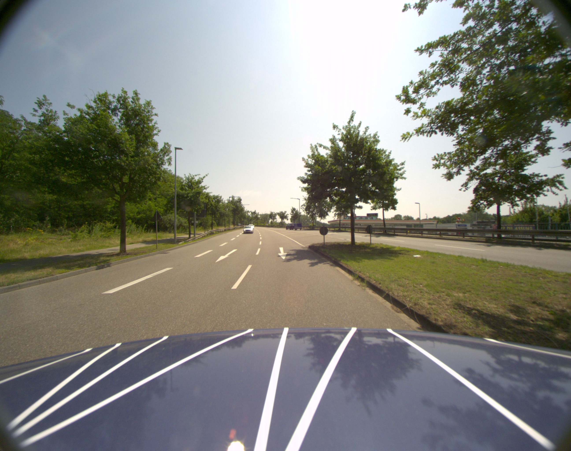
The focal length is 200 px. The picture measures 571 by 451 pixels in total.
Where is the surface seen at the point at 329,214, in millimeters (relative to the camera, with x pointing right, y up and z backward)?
(10506, 3244, -49225)

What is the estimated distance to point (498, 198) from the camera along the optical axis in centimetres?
1321

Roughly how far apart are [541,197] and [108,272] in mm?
23689

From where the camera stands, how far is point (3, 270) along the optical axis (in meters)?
8.08

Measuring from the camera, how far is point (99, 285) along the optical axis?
650 cm

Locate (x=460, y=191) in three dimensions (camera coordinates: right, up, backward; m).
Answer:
(12.75, 2.67, -14.66)

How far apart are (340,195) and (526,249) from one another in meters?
10.2

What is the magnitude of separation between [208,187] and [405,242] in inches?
817

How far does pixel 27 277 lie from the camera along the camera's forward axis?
6.96 metres

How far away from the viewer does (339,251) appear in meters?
11.0

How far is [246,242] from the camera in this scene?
67.2 feet

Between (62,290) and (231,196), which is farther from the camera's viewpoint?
(231,196)

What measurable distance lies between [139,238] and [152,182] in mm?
13081

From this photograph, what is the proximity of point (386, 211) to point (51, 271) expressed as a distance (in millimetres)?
28593

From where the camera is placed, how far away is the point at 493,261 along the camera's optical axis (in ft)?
25.6

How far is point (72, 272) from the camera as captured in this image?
25.7 ft

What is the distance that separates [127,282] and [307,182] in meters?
10.0

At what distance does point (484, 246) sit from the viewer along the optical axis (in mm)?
11899

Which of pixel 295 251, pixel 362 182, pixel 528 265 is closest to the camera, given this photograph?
pixel 528 265

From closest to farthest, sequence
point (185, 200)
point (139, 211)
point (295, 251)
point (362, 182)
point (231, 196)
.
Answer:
point (362, 182) → point (295, 251) → point (185, 200) → point (139, 211) → point (231, 196)

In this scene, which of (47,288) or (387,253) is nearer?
(47,288)

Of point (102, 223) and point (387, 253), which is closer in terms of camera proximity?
point (387, 253)

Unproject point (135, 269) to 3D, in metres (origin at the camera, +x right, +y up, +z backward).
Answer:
(-6.64, -1.85, -8.81)
